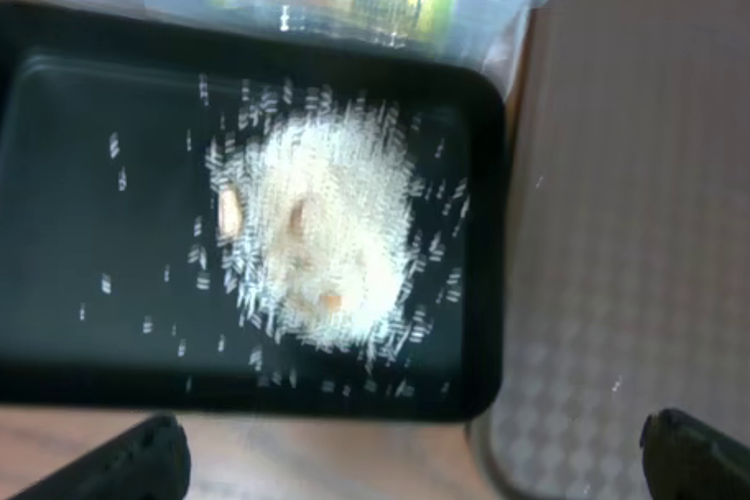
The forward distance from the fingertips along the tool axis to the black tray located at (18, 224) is 17.3 centimetres.
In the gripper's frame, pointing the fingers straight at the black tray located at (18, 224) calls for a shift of 19.7 centimetres to the left and 3.3 centimetres down.
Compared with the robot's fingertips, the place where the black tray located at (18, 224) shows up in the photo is higher.
